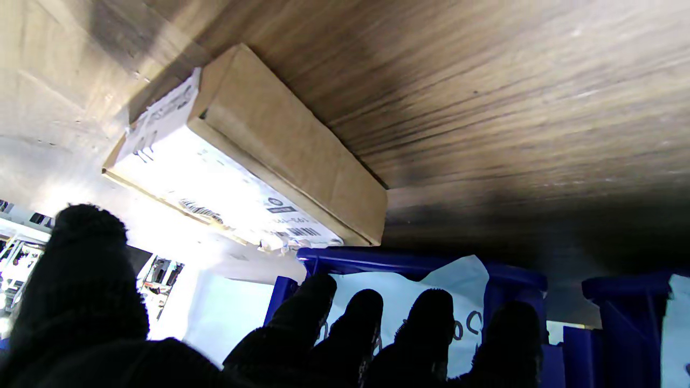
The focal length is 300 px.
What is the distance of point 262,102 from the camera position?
0.320 ft

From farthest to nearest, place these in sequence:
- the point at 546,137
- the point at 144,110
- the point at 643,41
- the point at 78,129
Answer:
the point at 78,129 > the point at 144,110 > the point at 546,137 > the point at 643,41

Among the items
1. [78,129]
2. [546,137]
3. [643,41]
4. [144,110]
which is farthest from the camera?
[78,129]

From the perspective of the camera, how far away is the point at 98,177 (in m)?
0.261

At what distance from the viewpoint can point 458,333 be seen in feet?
0.652

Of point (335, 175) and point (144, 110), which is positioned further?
point (144, 110)

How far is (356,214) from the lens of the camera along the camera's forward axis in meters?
0.132

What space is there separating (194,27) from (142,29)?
0.021 m

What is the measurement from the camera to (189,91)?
0.103 m

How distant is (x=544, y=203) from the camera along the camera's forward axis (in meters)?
0.136

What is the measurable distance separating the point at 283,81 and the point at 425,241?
0.508 feet

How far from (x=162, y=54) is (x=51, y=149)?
19.4 centimetres

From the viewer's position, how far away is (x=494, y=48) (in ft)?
0.255

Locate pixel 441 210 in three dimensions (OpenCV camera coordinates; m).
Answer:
(0.062, 0.006, 0.167)

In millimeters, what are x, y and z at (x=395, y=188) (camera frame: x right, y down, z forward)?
(34, -5, 156)

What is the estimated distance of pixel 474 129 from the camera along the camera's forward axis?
0.106 m

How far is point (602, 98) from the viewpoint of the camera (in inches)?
3.27

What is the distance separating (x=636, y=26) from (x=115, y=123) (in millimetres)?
214

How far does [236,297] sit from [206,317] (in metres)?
0.134

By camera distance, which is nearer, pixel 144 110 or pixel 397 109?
pixel 397 109

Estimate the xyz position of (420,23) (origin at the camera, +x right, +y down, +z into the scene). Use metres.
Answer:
(0.023, -0.046, 0.076)

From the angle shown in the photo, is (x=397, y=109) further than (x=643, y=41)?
Yes

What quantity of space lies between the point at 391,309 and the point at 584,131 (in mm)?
174
